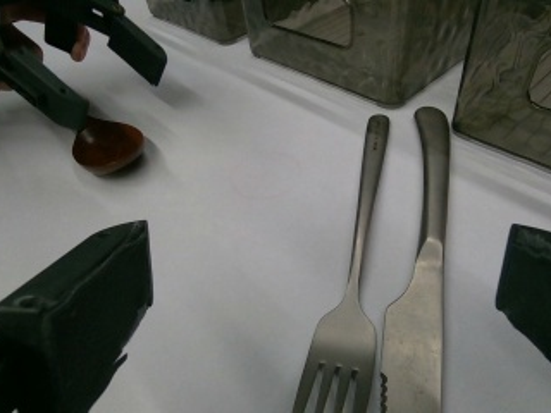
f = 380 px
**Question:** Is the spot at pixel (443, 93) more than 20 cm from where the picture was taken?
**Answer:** Yep.

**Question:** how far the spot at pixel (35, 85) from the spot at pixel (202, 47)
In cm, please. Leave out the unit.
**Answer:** 18.5

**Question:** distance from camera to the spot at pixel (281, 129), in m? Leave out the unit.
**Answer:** 0.237

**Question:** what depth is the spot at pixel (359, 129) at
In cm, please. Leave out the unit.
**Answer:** 22.5

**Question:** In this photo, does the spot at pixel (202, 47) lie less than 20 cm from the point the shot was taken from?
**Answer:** Nope.

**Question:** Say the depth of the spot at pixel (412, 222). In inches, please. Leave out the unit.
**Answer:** 6.8

